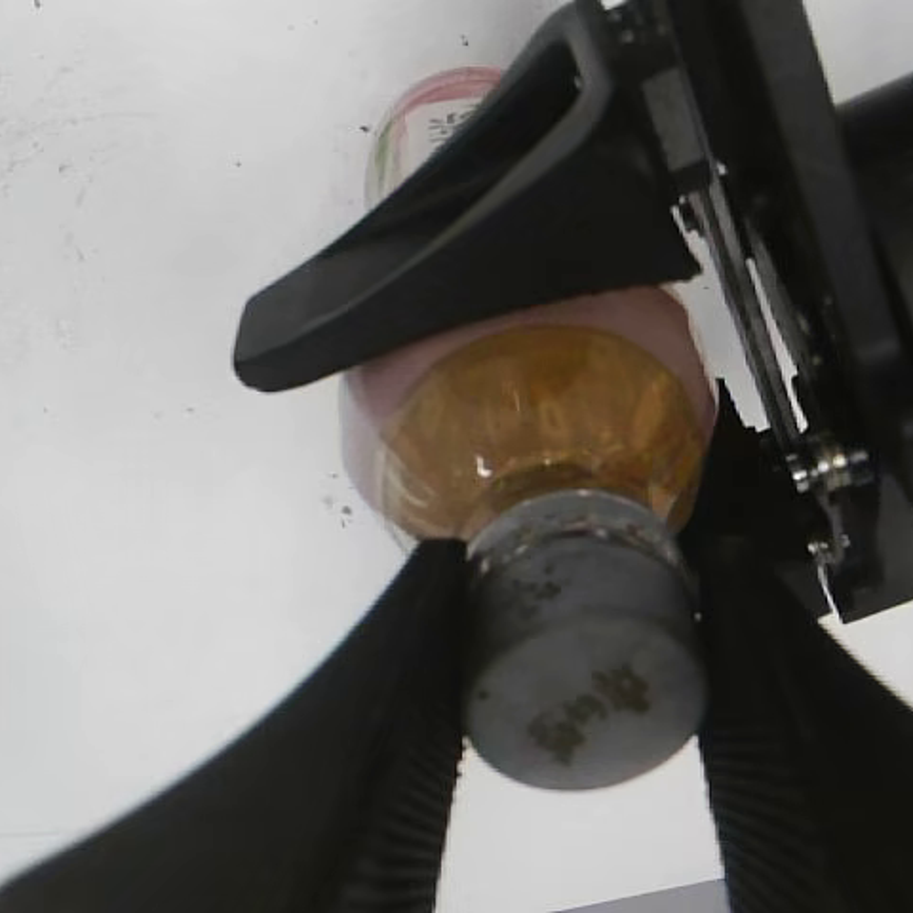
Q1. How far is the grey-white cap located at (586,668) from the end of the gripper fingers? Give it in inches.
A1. 0.9 inches

